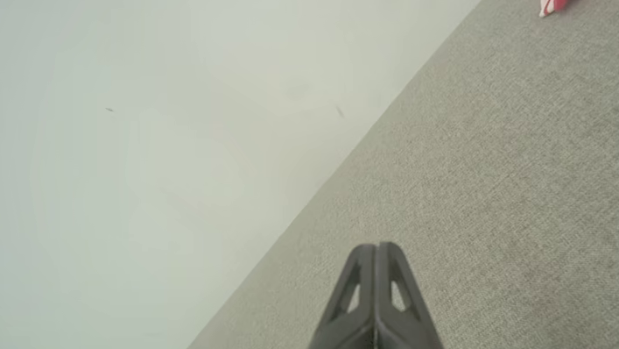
For my depth test, please say which of the point at [154, 17] and the point at [270, 294] is the farther object.
The point at [154, 17].
For my depth test, please say which of the point at [221, 45] and the point at [525, 48] is the farther object.
The point at [221, 45].
For my depth test, please say which of the point at [276, 337] and the point at [20, 162] is the farther object.
The point at [20, 162].
